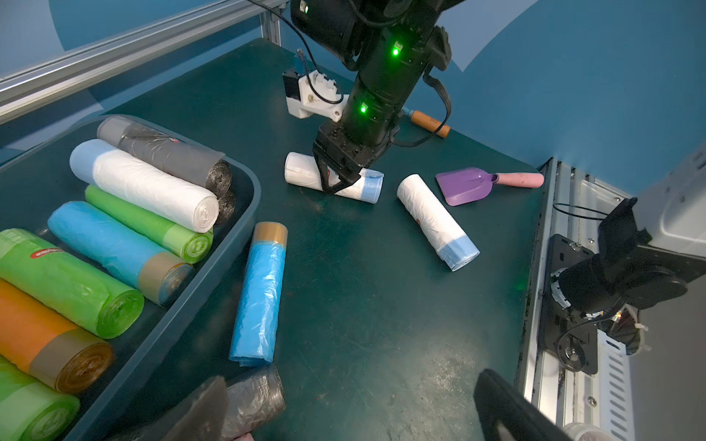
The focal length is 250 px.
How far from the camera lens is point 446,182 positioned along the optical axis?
42.3 cm

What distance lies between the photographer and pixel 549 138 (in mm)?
490

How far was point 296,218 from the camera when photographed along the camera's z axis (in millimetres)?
356

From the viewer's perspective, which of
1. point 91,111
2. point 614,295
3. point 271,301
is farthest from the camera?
point 91,111

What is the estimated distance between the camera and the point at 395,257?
35.0cm

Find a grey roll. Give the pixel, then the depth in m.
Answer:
(256, 397), 0.211 m

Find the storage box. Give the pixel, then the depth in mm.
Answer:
(229,248), 249 mm

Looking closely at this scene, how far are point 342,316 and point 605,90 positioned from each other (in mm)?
552

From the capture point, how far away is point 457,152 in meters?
0.49

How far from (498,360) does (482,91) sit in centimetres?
45.7

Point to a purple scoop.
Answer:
(464, 186)

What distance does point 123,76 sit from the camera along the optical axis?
40.3 cm

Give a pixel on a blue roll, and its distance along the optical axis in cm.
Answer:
(261, 290), 25.9 cm

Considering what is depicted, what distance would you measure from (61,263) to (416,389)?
0.38 meters

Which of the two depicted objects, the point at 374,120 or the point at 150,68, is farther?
the point at 150,68

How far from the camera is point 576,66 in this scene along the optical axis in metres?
0.41

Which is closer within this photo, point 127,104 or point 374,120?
point 374,120

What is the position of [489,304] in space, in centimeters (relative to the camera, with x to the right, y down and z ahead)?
(19.5, 8.6, 34.0)

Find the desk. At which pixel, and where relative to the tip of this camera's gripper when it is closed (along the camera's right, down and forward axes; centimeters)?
[381,305], offset (4.3, 3.0, 21.8)

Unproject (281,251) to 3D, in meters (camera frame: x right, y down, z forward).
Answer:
(-0.078, 0.016, 0.290)

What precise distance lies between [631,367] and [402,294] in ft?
1.03

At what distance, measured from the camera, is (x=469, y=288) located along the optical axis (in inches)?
13.65
